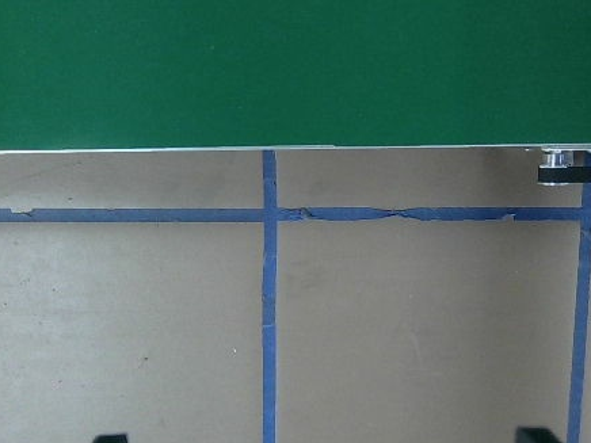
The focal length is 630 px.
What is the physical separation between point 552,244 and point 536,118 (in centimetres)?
12.9

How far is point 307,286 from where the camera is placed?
47.7 cm

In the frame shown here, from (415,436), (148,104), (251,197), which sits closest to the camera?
(148,104)

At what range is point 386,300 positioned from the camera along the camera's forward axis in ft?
1.582

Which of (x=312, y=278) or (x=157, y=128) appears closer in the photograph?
(x=157, y=128)

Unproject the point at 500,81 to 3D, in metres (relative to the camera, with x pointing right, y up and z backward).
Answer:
(0.126, 0.086, -0.390)

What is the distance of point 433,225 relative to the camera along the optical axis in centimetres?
47.6

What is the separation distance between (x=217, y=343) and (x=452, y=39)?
272 millimetres

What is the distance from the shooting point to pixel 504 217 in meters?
0.479

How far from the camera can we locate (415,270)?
480 mm

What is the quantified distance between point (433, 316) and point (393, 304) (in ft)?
0.104

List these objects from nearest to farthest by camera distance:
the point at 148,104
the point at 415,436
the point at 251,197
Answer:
the point at 148,104 → the point at 251,197 → the point at 415,436

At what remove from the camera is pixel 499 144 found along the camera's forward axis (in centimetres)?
39.4

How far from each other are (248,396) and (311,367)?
5.3 centimetres

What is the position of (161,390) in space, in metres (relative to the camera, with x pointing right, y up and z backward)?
(-0.103, -0.130, -0.482)

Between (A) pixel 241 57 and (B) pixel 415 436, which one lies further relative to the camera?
(B) pixel 415 436

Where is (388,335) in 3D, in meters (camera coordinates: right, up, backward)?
(0.071, -0.087, -0.486)

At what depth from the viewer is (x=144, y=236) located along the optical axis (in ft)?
1.526

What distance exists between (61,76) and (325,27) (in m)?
0.163

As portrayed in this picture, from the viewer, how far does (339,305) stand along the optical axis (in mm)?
481

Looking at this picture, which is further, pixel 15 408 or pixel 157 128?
pixel 15 408

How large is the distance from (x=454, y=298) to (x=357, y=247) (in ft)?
0.279

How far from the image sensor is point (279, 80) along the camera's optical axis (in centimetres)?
38.3
